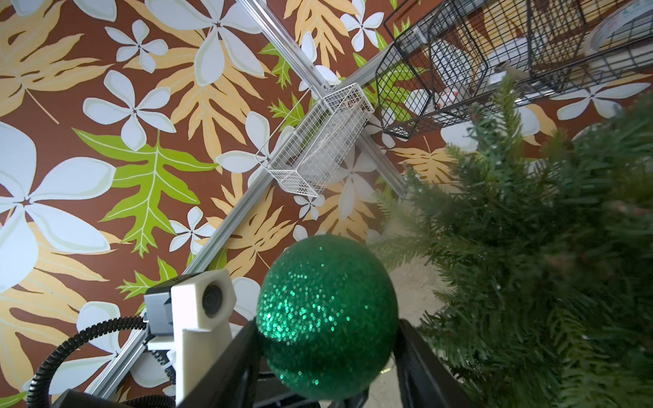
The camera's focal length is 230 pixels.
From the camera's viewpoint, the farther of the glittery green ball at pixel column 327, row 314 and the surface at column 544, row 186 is the surface at column 544, row 186.
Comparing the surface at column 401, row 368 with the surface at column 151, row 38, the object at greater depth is the surface at column 151, row 38.
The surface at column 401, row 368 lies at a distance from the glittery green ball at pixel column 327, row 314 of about 3.5cm.
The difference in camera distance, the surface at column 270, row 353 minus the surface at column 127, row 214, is -38.4cm.
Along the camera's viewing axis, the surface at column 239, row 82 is 57.5cm out.
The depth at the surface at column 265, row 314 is 8.5cm.
